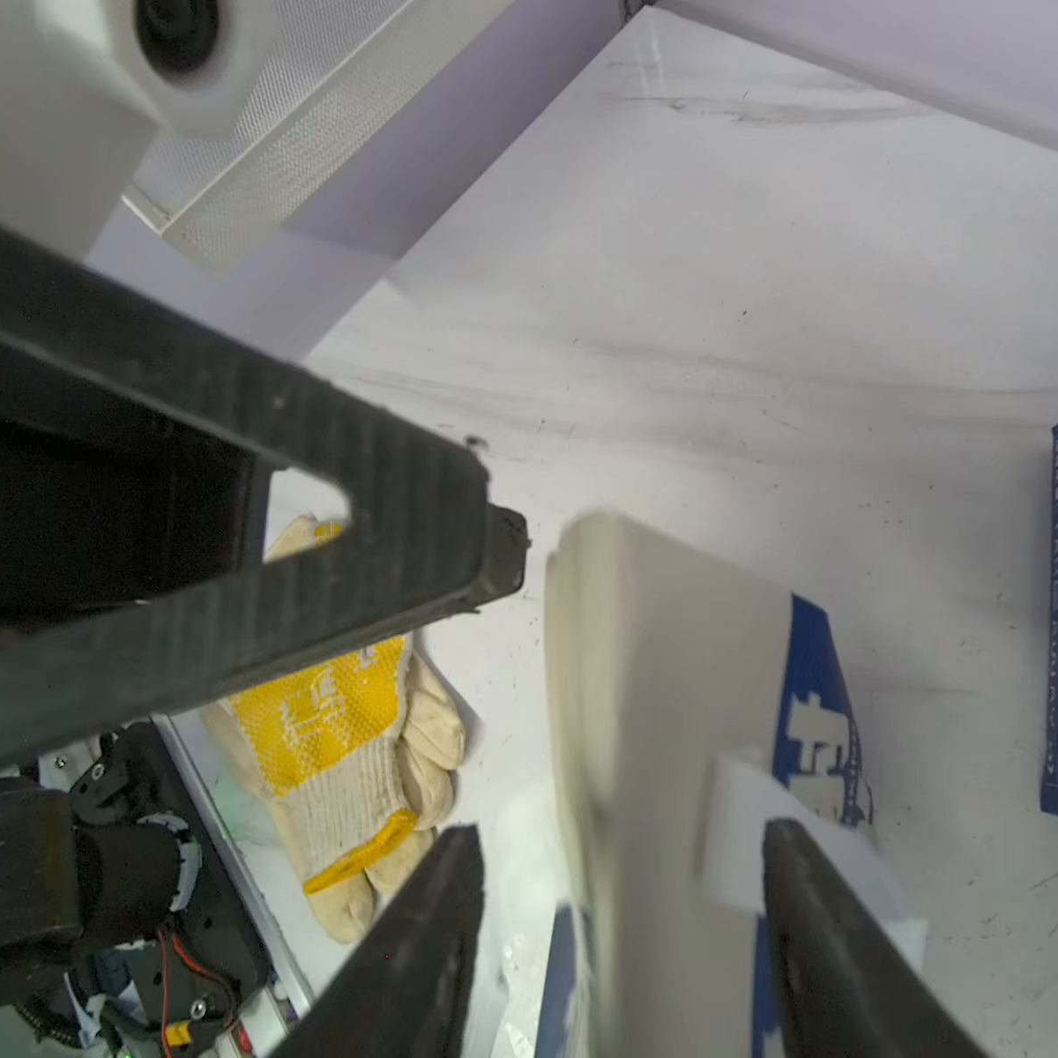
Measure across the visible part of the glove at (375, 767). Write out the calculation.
Physical size ≈ 13.3 cm
Opposite edges: (275, 826), (460, 717)
Apparent size = √((460 − 275)² + (826 − 717)²) = 215 px
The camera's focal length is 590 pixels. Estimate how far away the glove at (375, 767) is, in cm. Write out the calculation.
Depth = focal length × physical size / apparent size = 590 × 13.3 / 215 = 36.5 cm
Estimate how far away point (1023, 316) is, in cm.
38.2
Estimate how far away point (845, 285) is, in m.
0.42
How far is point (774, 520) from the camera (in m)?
0.38
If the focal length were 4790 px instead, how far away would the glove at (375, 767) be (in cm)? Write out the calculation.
Depth = focal length × physical size / apparent size = 4790 × 13.3 / 215 = 296.3 cm
